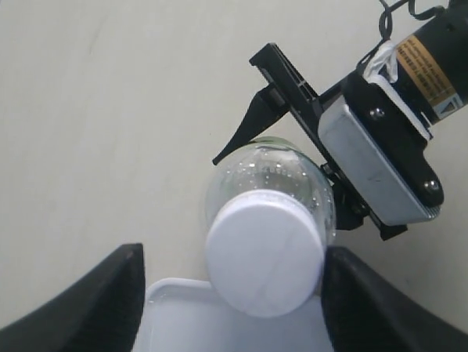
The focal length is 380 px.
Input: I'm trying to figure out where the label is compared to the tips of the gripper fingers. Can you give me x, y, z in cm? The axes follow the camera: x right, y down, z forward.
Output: (11.8, -8.5, 11.4)
